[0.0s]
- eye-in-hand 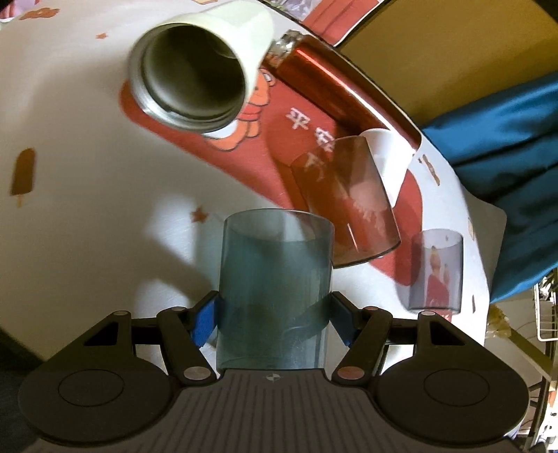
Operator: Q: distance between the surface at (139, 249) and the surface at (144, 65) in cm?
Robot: 12.8 cm
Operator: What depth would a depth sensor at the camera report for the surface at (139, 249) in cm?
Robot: 14.7 cm
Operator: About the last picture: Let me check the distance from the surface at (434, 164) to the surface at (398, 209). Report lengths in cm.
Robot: 20.1 cm
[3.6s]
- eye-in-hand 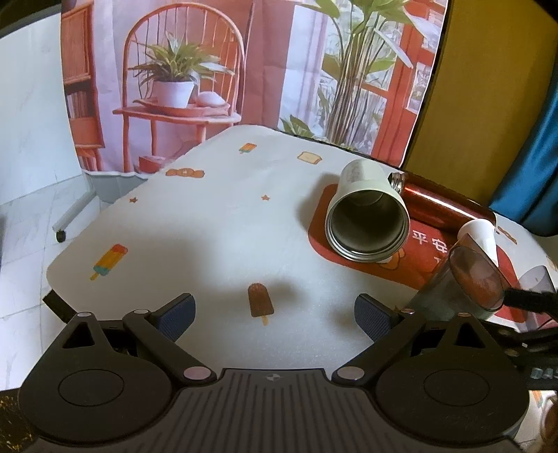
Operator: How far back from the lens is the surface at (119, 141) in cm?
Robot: 76.0 cm
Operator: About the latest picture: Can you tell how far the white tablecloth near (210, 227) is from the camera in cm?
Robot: 28.9 cm
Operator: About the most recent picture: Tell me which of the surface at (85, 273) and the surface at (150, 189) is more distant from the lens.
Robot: The surface at (150, 189)
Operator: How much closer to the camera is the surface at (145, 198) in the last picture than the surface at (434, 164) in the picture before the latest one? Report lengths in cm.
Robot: 9.0 cm
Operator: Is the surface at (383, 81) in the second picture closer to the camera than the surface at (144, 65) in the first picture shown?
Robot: No
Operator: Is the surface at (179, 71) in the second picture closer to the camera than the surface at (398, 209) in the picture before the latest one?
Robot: No
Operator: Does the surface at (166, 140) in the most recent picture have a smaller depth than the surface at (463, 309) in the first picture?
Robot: No
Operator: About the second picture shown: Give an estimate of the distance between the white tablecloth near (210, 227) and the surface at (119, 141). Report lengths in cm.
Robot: 73.9 cm
